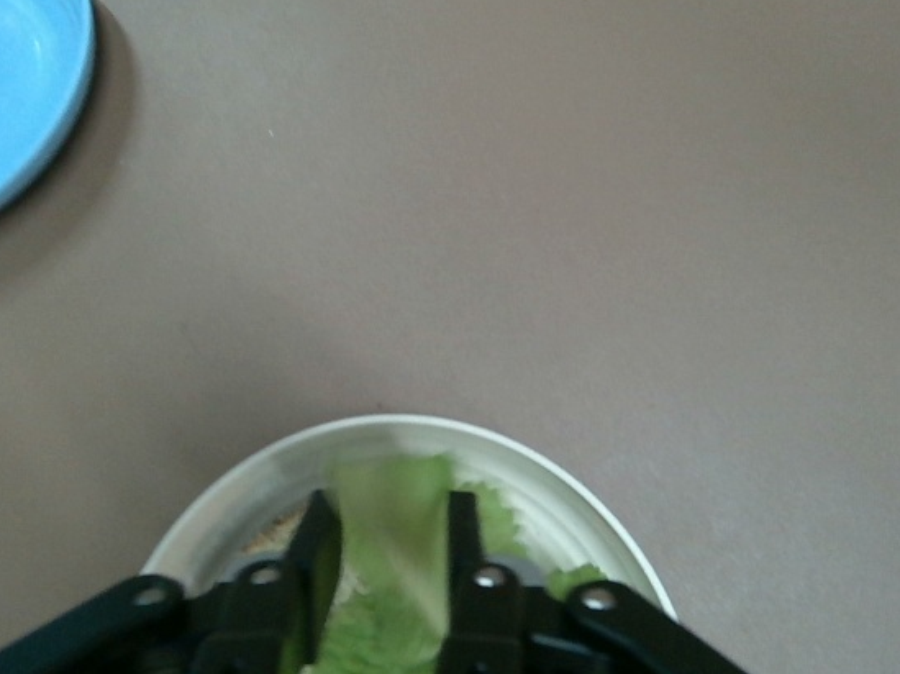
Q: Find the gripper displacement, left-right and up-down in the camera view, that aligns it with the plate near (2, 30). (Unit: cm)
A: 21.1 cm left, 17.8 cm up
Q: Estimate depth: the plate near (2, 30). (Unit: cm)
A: about 32.2 cm
